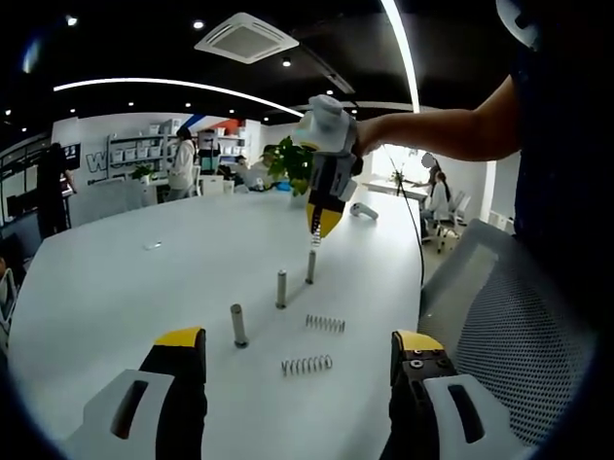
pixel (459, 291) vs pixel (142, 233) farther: pixel (142, 233)
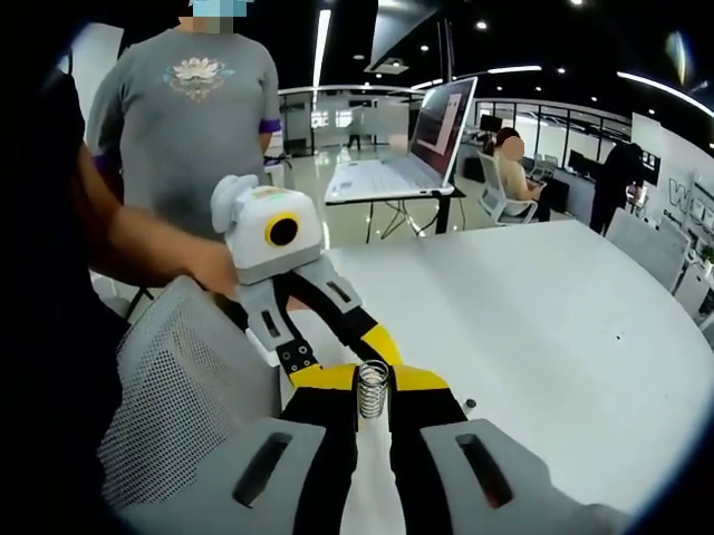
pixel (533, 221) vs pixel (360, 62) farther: pixel (360, 62)
